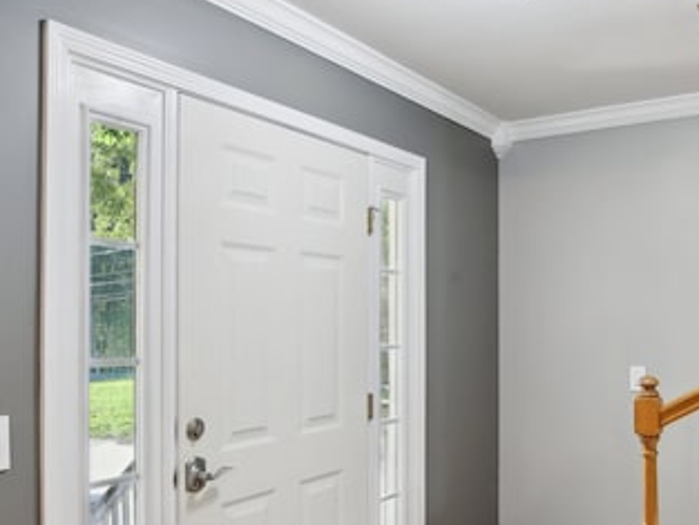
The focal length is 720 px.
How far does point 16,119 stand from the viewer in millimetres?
1792

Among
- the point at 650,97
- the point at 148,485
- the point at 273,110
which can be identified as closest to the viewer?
the point at 148,485

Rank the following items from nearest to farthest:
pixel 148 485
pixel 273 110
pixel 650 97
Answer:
pixel 148 485, pixel 273 110, pixel 650 97

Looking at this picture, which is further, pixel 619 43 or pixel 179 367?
pixel 619 43

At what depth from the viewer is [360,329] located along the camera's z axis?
2.84 m

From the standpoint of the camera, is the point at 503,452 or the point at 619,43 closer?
the point at 619,43

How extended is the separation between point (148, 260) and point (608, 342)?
236 cm

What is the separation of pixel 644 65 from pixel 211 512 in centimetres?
237

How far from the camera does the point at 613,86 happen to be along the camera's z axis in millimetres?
3147

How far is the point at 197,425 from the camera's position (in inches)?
86.0

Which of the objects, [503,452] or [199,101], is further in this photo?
[503,452]

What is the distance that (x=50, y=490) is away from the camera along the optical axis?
1.79 m

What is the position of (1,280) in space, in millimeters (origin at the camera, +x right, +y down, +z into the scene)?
(-786, 44, 1745)

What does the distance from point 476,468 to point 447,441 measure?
1.14ft

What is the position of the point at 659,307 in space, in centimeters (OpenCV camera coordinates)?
(151, 22, 335)

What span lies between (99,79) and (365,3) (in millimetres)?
925

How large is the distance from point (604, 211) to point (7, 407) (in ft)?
9.20

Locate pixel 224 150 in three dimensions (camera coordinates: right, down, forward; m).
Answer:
(-0.38, -0.34, 2.30)

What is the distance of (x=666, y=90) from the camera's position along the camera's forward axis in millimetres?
3179

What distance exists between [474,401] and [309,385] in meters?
1.27

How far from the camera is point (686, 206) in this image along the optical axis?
10.8 feet

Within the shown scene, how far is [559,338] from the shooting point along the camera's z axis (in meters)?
3.63

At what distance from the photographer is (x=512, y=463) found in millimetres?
3738
